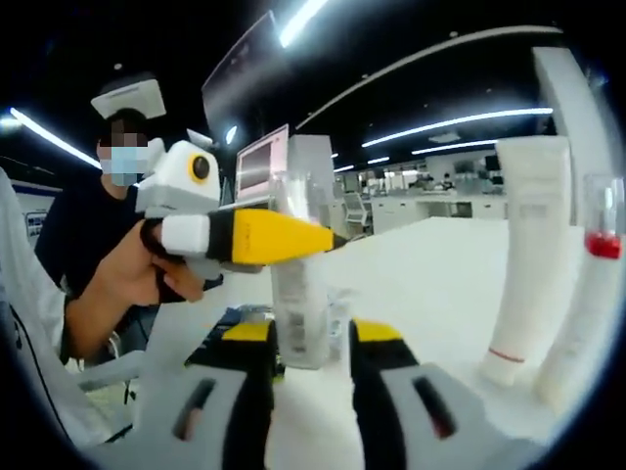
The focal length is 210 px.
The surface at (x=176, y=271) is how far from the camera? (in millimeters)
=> 149mm
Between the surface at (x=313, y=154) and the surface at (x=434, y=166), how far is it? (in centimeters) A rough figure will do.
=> 332cm
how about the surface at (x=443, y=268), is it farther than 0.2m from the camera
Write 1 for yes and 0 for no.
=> 1
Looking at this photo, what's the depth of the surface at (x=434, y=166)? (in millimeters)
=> 4696mm
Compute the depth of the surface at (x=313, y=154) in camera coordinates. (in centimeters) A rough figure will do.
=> 488cm
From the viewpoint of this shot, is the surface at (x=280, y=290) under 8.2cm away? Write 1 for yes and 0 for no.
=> 0
